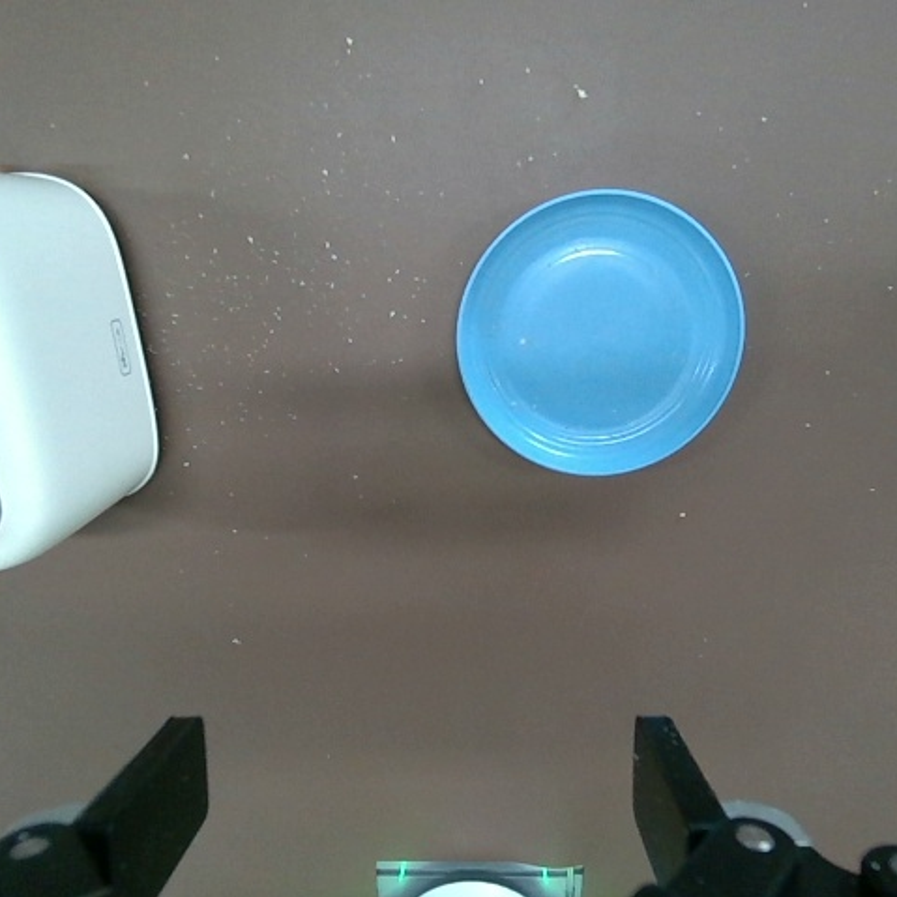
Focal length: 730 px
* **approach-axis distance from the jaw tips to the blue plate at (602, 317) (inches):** 14.2
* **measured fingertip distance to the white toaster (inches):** 13.3
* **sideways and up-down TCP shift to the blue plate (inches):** right 4.1, then up 5.1
